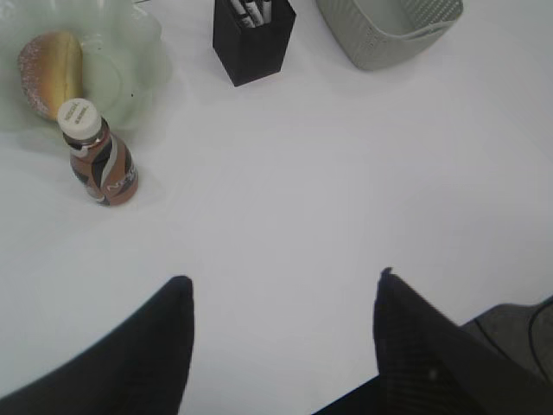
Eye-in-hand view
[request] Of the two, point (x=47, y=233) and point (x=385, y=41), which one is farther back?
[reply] Point (x=385, y=41) is the farther one.
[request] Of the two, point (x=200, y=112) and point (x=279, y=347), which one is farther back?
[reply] Point (x=200, y=112) is the farther one.
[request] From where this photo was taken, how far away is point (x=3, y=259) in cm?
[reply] That's 45.3 centimetres.
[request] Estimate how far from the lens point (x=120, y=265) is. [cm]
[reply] Point (x=120, y=265) sits about 47.2 centimetres away.
